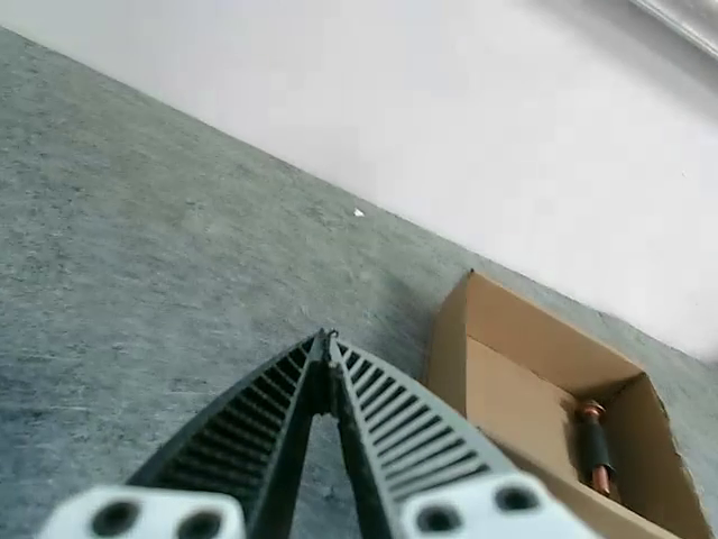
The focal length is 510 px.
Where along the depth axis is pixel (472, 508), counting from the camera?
2.9 in

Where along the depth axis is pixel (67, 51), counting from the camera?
16.4 in

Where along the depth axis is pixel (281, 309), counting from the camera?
12.3 in

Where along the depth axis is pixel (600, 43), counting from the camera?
15.7 in

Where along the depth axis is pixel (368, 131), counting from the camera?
17.5 in

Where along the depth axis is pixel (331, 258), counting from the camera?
14.9 in

